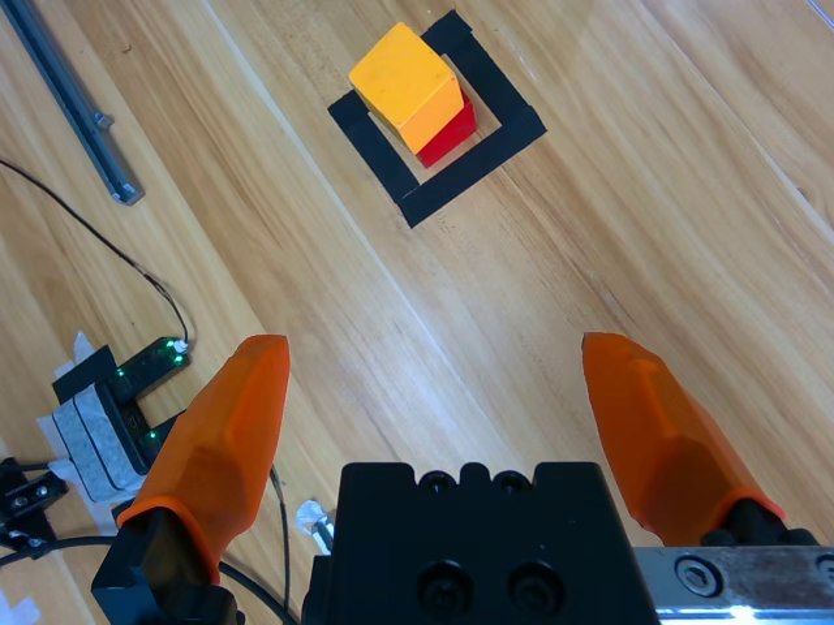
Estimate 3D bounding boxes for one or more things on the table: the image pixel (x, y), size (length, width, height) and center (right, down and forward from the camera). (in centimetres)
black electronic device: [119, 389]; [10.5, 8.7, 1.9]; [-20.6, 4.6, 35.1] cm

